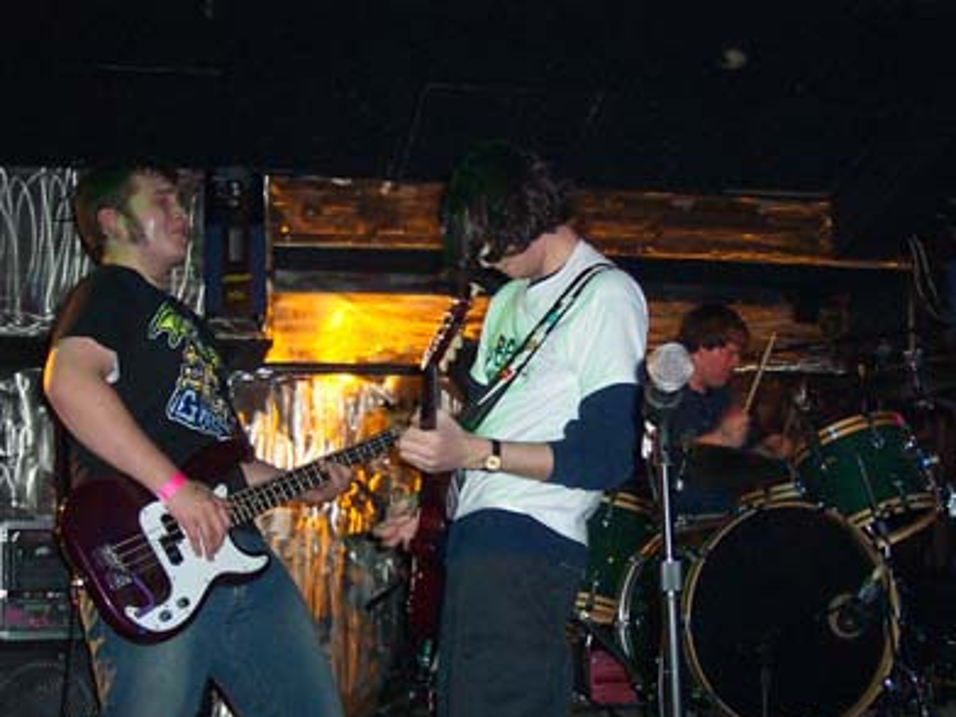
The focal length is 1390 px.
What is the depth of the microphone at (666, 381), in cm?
162.0
